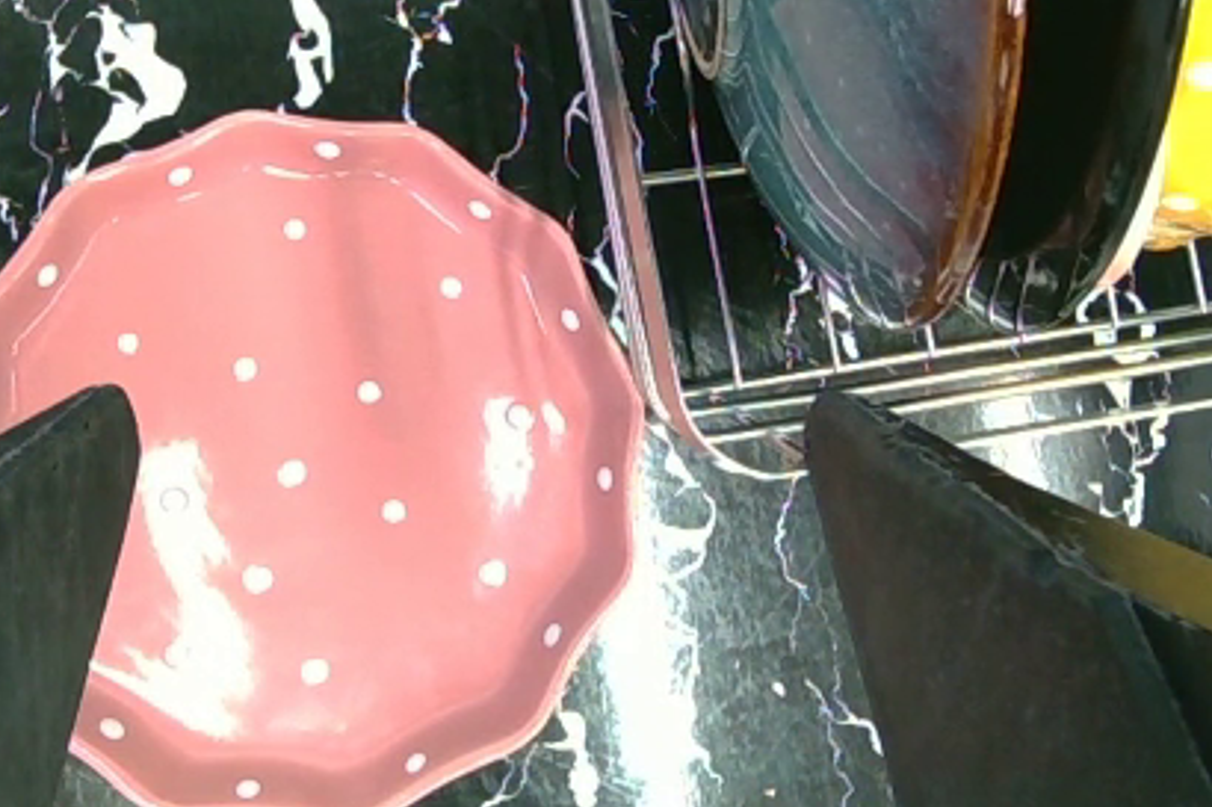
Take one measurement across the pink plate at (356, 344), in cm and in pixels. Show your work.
True span ≈ 19.4 cm
Edges: (158, 152), (457, 776)
Span in pixels = sqrt((457 - 158)^2 + (776 - 152)^2) = 692 px
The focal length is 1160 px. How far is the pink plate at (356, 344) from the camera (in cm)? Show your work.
Depth = focal length * true span / span in pixels = 1160 * 19.4 / 692 = 32.5 cm
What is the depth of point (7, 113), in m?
0.345
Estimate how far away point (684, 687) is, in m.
0.344
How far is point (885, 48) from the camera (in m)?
0.196
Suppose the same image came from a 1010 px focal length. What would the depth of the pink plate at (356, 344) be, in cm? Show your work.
Depth = focal length * true span / span in pixels = 1010 * 19.4 / 692 = 28.3 cm
